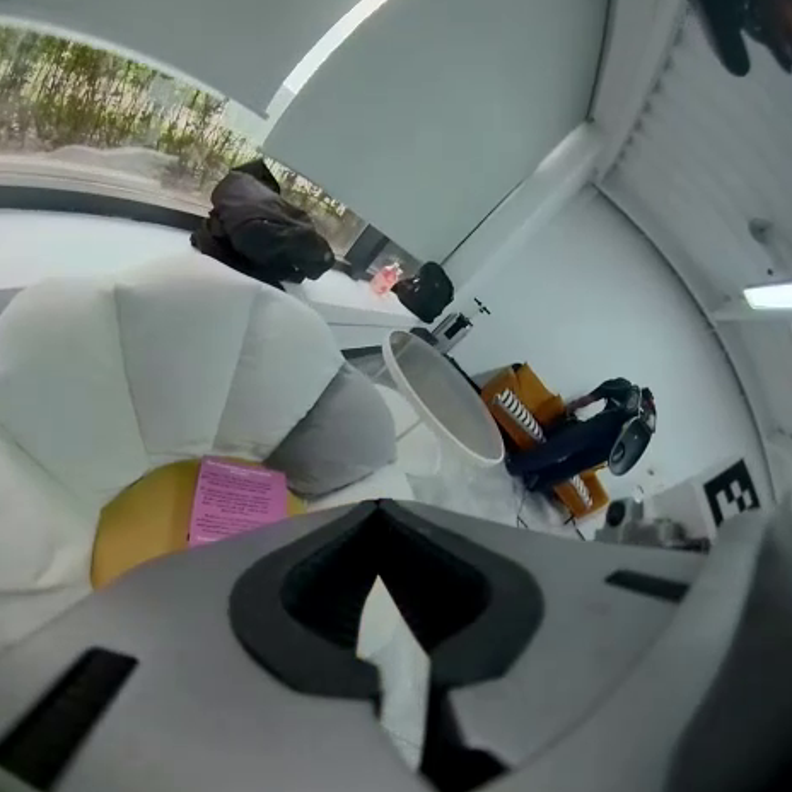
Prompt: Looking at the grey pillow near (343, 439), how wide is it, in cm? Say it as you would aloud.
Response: Twenty-one centimetres.

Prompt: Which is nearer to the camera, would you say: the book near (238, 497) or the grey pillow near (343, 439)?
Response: The book.

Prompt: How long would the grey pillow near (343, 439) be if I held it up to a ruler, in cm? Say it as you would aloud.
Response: Thirty centimetres.

